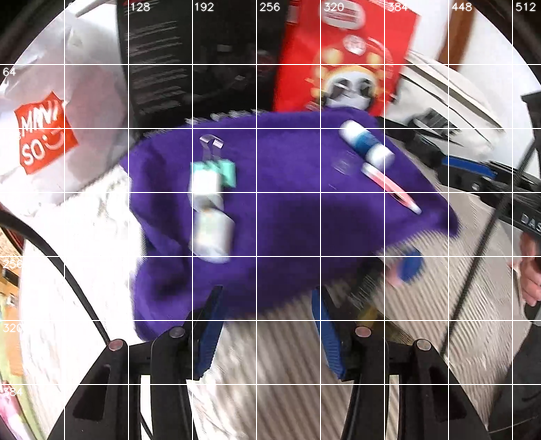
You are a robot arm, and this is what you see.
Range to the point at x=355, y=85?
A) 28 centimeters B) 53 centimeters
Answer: A) 28 centimeters
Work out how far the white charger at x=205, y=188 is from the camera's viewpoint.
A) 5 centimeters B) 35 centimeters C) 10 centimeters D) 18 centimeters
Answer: D) 18 centimeters
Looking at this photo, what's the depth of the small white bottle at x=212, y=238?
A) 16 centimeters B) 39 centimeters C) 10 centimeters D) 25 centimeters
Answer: A) 16 centimeters
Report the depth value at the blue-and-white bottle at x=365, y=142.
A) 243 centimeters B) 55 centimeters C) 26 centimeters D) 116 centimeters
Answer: C) 26 centimeters
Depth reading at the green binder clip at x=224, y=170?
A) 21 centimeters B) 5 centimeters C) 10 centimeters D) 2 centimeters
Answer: A) 21 centimeters
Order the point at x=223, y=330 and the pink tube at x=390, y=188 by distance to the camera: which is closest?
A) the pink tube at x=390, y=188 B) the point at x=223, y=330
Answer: B) the point at x=223, y=330
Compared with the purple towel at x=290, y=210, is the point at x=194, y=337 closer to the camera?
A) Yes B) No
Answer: A) Yes
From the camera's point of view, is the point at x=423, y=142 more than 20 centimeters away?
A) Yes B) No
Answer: A) Yes
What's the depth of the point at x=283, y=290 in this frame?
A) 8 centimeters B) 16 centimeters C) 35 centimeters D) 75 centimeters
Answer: B) 16 centimeters
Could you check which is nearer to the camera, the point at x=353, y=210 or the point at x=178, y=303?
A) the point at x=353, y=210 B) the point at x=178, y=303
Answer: B) the point at x=178, y=303
